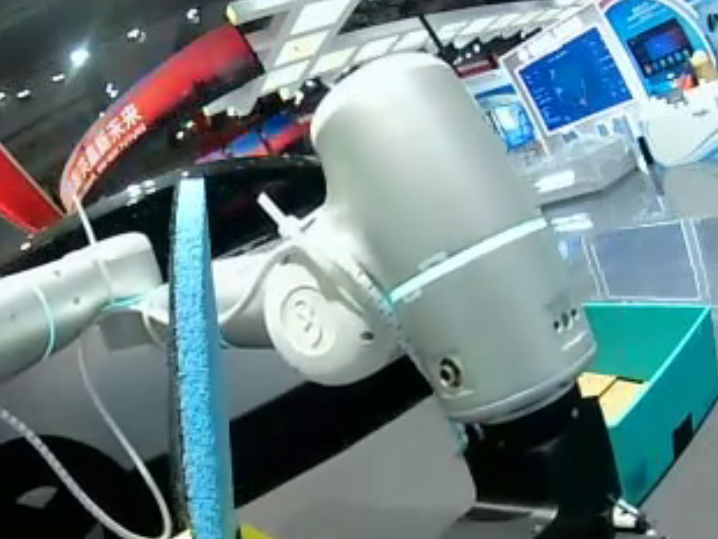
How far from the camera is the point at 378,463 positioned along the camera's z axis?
2.898 ft

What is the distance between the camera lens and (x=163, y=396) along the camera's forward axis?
2364 millimetres

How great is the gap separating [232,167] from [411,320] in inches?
100.20

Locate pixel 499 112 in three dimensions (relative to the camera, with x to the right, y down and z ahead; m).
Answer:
(2.406, -2.597, 7.648)

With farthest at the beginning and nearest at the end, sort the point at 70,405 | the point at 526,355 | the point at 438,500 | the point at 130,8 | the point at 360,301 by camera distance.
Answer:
1. the point at 130,8
2. the point at 70,405
3. the point at 438,500
4. the point at 360,301
5. the point at 526,355

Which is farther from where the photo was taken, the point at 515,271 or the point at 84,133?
the point at 84,133

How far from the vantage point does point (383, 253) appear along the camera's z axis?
0.251 m

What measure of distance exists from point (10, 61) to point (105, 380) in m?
5.097

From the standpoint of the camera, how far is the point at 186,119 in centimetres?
641.0

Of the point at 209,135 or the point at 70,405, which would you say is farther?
the point at 209,135

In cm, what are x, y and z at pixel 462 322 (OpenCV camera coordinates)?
(4.9, 2.3, 22.7)

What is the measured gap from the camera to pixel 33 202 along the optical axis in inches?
231.10

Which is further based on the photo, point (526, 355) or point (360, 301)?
point (360, 301)

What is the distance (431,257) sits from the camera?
0.230m

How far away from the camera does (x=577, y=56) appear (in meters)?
6.570

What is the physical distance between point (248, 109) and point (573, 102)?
500.2 centimetres

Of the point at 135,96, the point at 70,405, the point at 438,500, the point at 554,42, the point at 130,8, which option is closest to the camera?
the point at 438,500

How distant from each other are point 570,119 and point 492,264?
807.2 cm

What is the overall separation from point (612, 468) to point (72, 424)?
2.566 metres

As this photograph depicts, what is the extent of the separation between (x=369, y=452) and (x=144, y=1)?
21.139 ft

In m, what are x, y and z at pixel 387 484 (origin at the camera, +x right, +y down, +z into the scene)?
(0.064, 0.367, 0.801)

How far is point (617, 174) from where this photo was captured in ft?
19.360

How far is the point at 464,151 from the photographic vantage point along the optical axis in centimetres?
23.1
